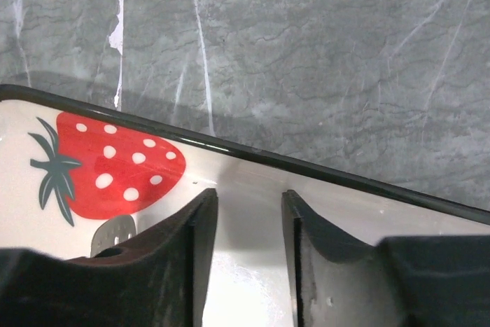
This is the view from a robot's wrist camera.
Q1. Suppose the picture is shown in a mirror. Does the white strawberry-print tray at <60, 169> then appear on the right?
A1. Yes

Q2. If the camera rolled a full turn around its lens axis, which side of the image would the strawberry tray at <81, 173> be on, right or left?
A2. Left

